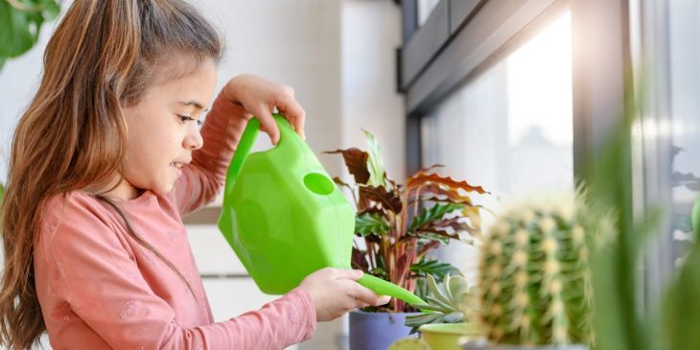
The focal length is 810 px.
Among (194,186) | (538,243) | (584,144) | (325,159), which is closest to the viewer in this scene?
(538,243)

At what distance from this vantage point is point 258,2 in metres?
2.21

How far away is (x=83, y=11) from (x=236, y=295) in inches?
51.1

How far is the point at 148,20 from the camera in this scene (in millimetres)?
1025

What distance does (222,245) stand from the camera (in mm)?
2215

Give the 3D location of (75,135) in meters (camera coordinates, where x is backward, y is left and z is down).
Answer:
(-0.98, 0.33, -0.05)

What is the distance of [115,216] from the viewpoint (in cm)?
99

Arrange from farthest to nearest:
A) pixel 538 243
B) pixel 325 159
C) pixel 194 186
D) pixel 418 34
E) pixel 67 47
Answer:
1. pixel 325 159
2. pixel 418 34
3. pixel 194 186
4. pixel 67 47
5. pixel 538 243

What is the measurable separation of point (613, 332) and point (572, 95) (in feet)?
1.97

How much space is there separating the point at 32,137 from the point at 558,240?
787 mm

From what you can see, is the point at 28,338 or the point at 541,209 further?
the point at 28,338

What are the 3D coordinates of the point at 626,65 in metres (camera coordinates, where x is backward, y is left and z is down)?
(-0.77, -0.26, -0.10)

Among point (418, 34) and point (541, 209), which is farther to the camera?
point (418, 34)

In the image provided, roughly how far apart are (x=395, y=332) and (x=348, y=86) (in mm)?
1074

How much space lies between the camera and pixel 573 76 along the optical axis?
849mm

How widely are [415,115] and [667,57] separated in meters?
1.26

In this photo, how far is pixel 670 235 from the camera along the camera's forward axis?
0.72 metres

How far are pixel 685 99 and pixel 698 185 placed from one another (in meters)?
0.09

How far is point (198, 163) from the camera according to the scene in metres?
1.34

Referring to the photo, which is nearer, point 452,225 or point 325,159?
point 452,225

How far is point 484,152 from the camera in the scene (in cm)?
149

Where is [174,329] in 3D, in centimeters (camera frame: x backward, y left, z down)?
(-91, 20, 17)

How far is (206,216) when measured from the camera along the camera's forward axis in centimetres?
220
